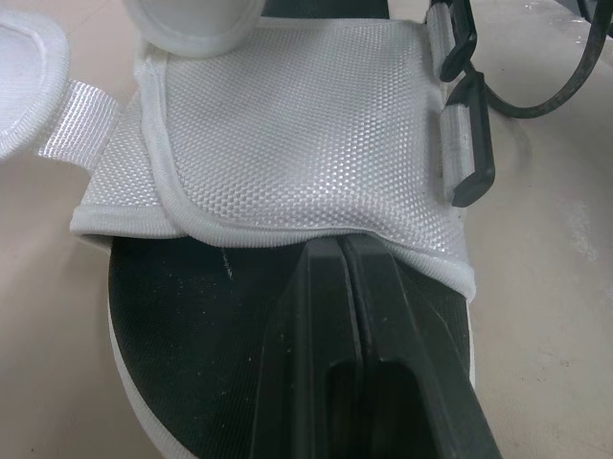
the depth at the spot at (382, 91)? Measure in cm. Close to 11.3 cm.
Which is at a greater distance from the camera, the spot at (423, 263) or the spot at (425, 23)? The spot at (425, 23) is farther.
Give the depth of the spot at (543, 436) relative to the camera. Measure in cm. About 8.8 cm.
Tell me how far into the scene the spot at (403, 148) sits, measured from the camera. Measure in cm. About 10.3 cm.
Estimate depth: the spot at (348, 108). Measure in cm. About 10.9 cm from the camera.
